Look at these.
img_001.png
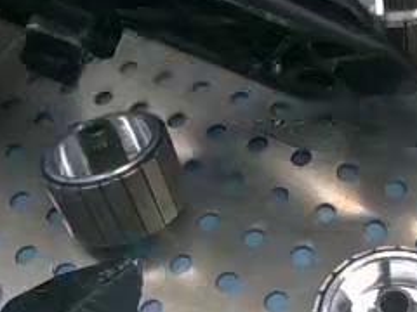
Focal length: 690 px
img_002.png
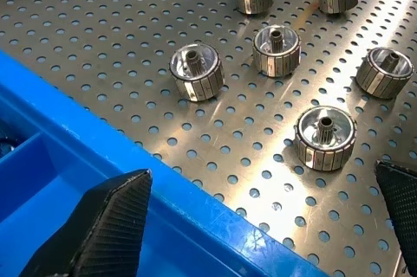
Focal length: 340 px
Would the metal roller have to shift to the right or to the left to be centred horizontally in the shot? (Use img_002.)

left

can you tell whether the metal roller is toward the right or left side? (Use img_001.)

left

